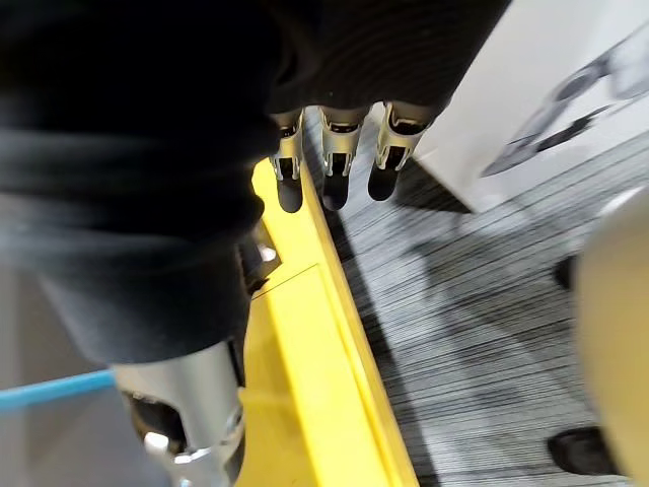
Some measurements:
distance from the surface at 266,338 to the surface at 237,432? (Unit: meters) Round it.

0.48

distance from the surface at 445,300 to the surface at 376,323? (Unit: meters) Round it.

0.15

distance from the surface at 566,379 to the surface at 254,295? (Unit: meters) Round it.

0.53

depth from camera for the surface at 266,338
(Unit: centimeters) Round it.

55

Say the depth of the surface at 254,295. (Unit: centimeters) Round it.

57

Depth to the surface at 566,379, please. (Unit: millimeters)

467

